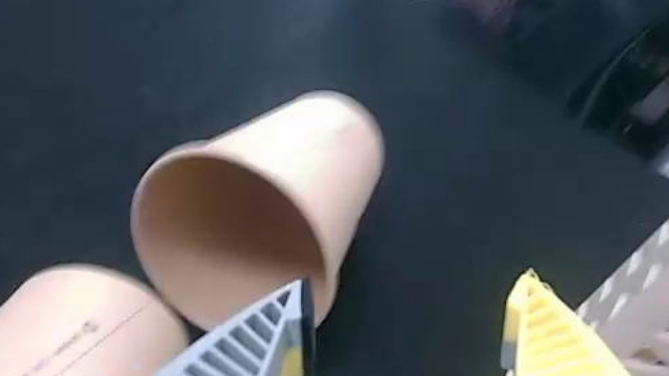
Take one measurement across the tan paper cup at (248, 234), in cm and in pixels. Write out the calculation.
Real size ≈ 9.3 cm
Endpoints: (149, 276), (375, 182)
Apparent size = √((375 - 149)² + (276 - 182)²) = 245 px
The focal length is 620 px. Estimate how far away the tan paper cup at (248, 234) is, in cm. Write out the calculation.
Distance = focal length · real size / apparent size = 620 · 9.3 / 245 = 23.5 cm
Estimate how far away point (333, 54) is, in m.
0.378
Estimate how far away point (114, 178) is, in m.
0.252
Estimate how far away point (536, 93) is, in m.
0.440
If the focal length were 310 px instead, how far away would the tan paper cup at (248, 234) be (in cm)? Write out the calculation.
Distance = focal length · real size / apparent size = 310 · 9.3 / 245 = 11.8 cm
